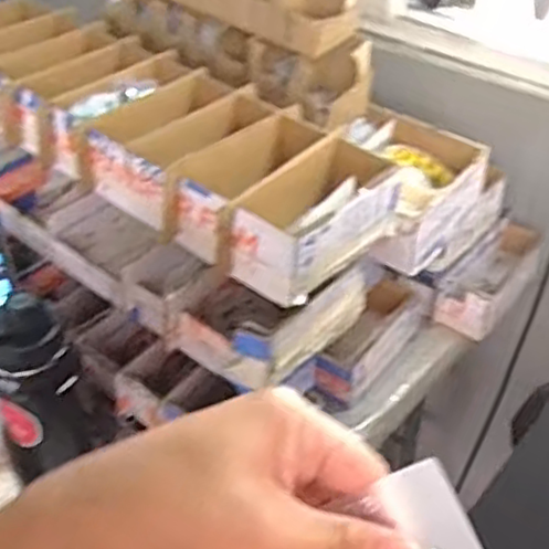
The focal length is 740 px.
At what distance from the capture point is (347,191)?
654 millimetres

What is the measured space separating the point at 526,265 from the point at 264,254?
49.8 centimetres

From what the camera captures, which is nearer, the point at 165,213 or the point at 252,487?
the point at 252,487

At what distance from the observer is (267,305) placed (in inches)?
29.92

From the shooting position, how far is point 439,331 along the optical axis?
1.020 m

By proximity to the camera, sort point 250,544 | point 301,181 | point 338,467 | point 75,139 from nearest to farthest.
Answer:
1. point 250,544
2. point 338,467
3. point 301,181
4. point 75,139

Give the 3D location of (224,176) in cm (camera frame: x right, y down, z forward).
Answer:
(-4.9, -9.7, 73.8)

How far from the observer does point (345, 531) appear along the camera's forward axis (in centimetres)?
26.4

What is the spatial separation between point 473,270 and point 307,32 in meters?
0.398

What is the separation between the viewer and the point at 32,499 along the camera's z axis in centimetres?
27.3

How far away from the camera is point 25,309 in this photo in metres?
0.632

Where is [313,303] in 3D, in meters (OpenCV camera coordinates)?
(0.036, 0.027, 0.682)

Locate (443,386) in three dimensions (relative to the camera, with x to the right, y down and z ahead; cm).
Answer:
(35.1, 23.1, 152.4)

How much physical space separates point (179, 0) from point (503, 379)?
2.240 feet

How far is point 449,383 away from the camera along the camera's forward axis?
1.521 meters

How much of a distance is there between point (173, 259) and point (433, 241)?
0.295 m

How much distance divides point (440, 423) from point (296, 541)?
1446 millimetres

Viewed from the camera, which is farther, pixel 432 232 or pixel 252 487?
pixel 432 232

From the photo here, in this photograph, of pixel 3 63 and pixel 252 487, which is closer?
pixel 252 487

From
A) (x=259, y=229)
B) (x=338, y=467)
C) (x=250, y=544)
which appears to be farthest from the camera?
(x=259, y=229)

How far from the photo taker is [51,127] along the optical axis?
2.683ft

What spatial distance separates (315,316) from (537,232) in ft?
1.585

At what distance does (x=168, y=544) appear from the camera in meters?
0.252
